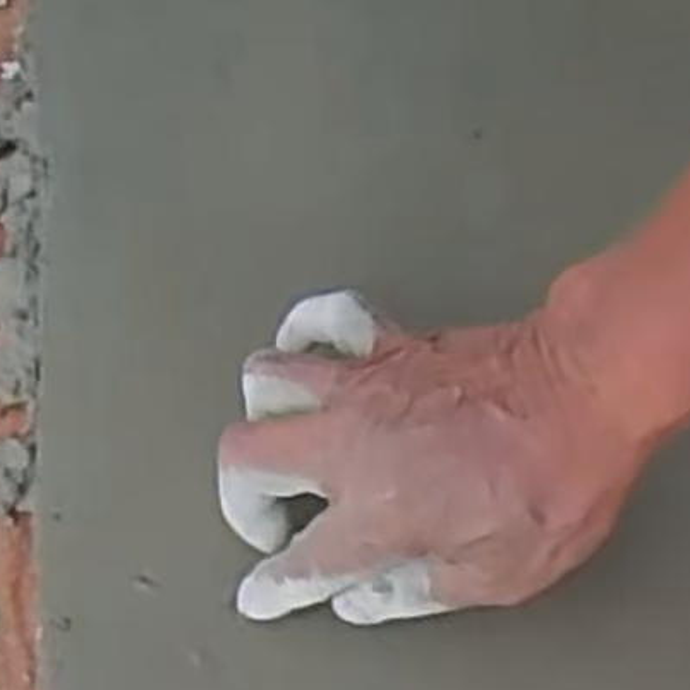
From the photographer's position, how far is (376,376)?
438 mm

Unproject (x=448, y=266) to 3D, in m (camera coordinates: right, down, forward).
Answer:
(0.041, -0.032, 0.555)

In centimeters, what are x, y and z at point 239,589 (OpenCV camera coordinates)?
(-3.6, 8.3, 47.3)

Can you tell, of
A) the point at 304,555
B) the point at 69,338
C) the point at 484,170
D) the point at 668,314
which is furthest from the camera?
the point at 484,170

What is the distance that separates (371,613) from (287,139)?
0.219 meters

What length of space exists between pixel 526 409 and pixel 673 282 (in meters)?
0.057

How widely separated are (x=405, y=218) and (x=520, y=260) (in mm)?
49

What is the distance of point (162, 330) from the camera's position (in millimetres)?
523

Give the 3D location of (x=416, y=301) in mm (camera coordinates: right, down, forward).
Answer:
(28, -18, 549)

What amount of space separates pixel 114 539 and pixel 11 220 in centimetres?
18.6

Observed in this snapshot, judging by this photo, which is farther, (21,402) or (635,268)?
(21,402)

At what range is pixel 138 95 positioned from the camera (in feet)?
1.905

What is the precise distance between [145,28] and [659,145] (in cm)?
23.1

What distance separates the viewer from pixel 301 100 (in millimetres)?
592

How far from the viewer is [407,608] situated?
441 mm

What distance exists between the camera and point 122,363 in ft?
1.688

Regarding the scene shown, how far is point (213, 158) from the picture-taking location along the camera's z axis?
565mm

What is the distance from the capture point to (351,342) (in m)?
0.460

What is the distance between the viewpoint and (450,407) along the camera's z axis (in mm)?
421

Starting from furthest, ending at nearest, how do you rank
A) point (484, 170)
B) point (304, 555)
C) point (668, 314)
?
point (484, 170)
point (304, 555)
point (668, 314)

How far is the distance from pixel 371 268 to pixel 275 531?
0.138 meters

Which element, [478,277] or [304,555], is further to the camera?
[478,277]
